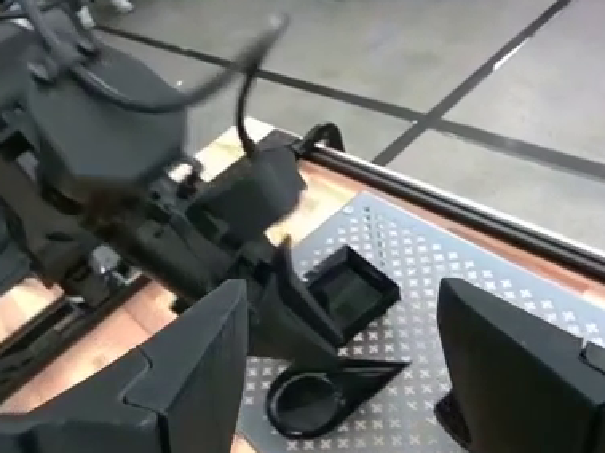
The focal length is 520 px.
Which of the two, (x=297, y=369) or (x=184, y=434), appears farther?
(x=297, y=369)

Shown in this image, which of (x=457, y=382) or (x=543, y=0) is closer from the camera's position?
(x=457, y=382)

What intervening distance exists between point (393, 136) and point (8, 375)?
1872 mm

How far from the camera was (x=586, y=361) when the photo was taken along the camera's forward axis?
70 millimetres

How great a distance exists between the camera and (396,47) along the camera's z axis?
2.811m

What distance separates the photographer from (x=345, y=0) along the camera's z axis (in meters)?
3.429

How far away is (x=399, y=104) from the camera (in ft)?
7.911

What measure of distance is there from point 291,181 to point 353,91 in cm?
239.9

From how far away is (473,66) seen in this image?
2.485m

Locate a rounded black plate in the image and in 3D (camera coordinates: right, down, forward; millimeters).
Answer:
(324, 399), at (15, 115, 347)

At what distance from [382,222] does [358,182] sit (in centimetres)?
28.7

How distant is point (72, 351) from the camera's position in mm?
660

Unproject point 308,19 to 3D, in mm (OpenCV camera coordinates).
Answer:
(44, -1354, 3368)

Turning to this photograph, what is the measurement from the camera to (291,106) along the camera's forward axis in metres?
2.654

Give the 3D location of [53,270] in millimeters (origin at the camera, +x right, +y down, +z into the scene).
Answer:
(-287, 50, 600)

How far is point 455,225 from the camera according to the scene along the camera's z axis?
641 millimetres

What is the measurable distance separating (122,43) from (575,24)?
3.108 m

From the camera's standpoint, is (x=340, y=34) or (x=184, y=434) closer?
(x=184, y=434)
